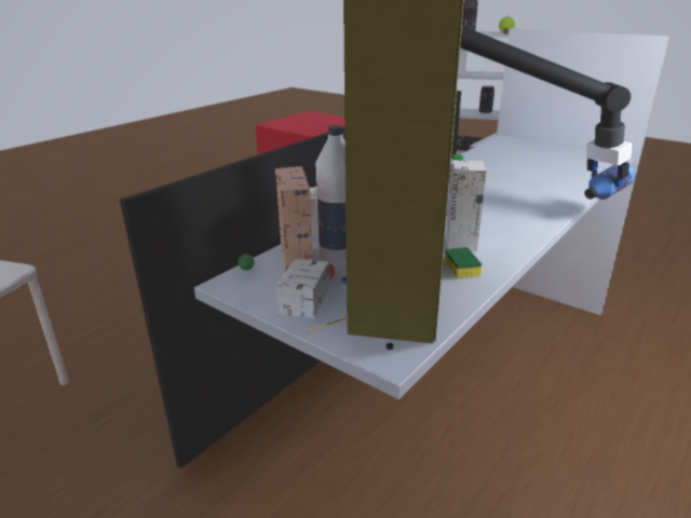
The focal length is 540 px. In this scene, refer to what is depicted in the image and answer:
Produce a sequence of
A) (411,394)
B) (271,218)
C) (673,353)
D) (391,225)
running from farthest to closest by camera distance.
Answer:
(673,353)
(411,394)
(271,218)
(391,225)

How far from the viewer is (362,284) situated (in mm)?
960

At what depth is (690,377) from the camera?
1.93 metres

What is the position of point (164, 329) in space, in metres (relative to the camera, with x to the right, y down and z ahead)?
(-0.465, 0.182, 1.399)

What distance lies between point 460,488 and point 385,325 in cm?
78.4

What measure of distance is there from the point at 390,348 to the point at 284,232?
350 millimetres

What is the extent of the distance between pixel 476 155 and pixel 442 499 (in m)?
1.18

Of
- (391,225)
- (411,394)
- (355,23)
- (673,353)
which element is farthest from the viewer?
(673,353)

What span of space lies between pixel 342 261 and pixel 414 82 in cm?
54.6

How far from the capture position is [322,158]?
1164 millimetres

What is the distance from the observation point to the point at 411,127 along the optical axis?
81.8 cm

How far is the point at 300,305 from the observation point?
1057 millimetres

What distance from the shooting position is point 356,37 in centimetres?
77.5

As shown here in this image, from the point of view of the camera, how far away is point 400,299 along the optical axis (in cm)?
95.9

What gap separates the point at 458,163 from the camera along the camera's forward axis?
1.27 m

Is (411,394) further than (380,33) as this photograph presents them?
Yes

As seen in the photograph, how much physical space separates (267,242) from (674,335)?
1.66 meters

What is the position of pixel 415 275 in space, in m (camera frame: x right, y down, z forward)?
(0.119, 0.029, 0.931)

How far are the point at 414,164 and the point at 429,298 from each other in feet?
0.79

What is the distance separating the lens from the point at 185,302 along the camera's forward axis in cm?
142.9

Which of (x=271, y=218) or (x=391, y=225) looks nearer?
(x=391, y=225)

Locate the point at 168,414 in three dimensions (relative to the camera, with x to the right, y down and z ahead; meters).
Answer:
(-0.486, 0.430, 1.500)

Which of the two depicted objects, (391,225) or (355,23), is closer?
(355,23)
